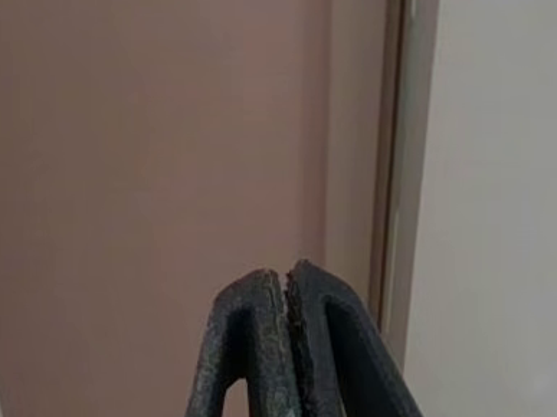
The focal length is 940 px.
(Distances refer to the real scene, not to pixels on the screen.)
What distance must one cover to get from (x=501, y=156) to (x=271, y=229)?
6.55 inches

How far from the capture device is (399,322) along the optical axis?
2.221ft

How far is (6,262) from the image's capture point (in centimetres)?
66.9

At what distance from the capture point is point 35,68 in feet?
1.997

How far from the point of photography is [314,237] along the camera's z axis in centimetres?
68.8

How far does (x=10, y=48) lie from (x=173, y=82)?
0.347ft

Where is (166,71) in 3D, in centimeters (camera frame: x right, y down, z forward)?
(-7.4, -8.7, 62.2)

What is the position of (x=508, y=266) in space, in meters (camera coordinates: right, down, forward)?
(0.157, 0.042, 0.662)

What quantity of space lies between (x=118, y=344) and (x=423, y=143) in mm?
277

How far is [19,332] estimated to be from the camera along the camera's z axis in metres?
0.696

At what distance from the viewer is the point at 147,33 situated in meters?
0.610

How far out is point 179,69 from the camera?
2.046 feet

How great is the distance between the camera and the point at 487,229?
64.5 centimetres

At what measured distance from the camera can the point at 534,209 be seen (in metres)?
0.644

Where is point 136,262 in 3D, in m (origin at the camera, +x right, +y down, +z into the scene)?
(-0.105, 0.040, 0.681)
